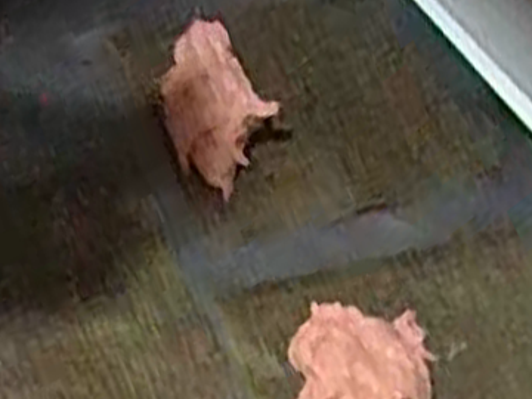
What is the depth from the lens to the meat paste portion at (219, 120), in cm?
69.9
